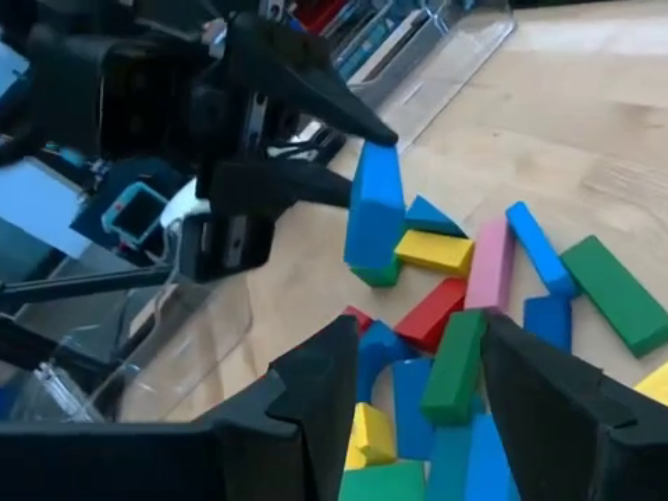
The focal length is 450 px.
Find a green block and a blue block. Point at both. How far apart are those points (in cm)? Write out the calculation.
Green block: at (628, 306), depth ≈ 23.0 cm
Blue block: at (554, 276), depth ≈ 25.7 cm
Offset in the image plane ≈ 3.1 cm
Depth offset = 25.7 - 23.0 = 2.7 cm
Distance = √(offset in the image plane² + depth offset²) = √(3.1² + 2.7²) = 4.1 cm
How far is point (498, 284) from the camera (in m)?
0.297
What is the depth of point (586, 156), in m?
0.326
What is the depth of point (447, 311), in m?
0.306
